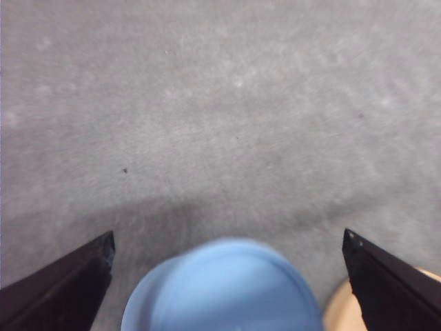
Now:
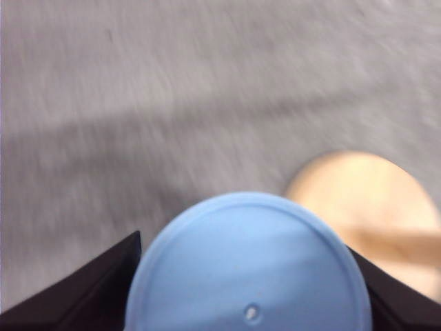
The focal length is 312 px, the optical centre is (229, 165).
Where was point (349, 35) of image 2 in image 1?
[354, 140]
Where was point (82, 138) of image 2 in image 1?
hidden
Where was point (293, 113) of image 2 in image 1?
[311, 227]
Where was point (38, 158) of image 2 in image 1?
hidden
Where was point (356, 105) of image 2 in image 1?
[377, 210]
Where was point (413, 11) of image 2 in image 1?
[414, 107]
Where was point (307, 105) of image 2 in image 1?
[325, 216]
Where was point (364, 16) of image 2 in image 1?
[365, 119]
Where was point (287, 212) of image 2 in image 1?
moved
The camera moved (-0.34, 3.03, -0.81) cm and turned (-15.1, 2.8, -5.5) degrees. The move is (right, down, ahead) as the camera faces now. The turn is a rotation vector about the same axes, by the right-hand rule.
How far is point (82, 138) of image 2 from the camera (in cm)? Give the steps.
In image 1: hidden, so can't triangulate
Depth by eye: about 19.8 cm
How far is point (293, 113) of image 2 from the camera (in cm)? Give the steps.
In image 1: (311, 227)
Lens distortion: small
With the camera's turn undone = (311, 227) rotated by (15.1, -2.8, 5.5) degrees = (291, 150)
Parallax in y = 150 - 113 = 37 px
Pixels from centre = 150 - 165 = -15 px
Depth = (focal length * move down - pixels from centre * move ahead) / parallax = (312 * 3.03 - (-15) * (-0.81)) / 37 = (945.36 - 12.15) / 37 = 933.21 / 37 = 25.2 cm
